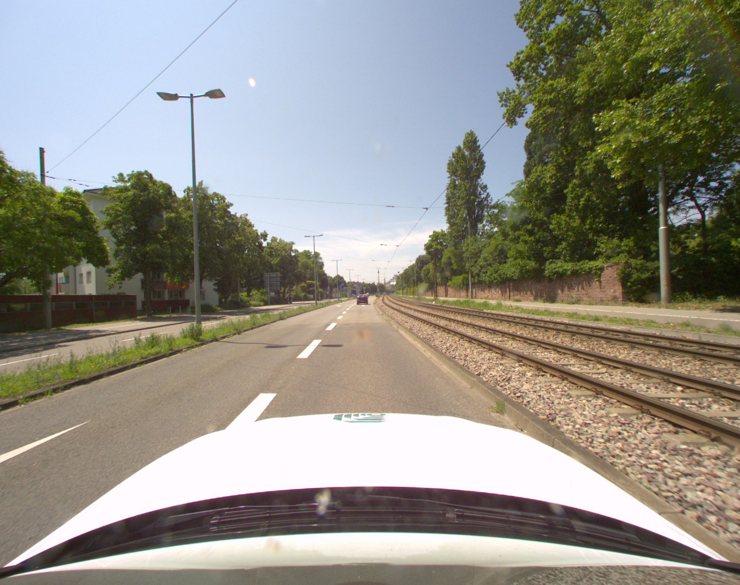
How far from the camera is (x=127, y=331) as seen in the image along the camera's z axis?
17.2 m

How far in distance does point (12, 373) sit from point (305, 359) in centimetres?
527

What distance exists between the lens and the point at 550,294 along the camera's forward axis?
82.1ft

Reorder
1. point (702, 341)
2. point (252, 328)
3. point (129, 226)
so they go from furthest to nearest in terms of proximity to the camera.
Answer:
point (129, 226) → point (252, 328) → point (702, 341)

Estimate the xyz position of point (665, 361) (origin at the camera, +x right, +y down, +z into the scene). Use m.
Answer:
(5.30, 1.23, 6.07)

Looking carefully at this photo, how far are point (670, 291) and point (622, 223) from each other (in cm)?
672

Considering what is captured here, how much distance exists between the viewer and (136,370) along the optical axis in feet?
22.1

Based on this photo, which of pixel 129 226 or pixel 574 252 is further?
pixel 129 226

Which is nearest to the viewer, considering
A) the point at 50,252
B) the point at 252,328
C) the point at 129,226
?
the point at 252,328

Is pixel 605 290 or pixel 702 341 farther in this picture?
pixel 605 290

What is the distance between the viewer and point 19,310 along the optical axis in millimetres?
18503

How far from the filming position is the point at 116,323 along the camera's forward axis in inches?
887

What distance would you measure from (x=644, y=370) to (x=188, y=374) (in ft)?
27.1

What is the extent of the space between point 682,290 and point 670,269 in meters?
1.15

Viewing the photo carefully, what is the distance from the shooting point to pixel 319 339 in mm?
10997

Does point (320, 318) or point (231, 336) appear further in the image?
point (320, 318)

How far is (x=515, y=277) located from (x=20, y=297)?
3652cm

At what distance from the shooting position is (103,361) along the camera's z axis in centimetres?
637

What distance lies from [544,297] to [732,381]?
22929 millimetres

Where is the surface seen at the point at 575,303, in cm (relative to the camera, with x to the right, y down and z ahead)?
(1328, 68, 2153)

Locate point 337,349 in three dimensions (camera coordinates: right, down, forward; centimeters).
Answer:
(-96, 160, 903)

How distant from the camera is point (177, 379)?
19.7ft

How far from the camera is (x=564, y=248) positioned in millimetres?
22318
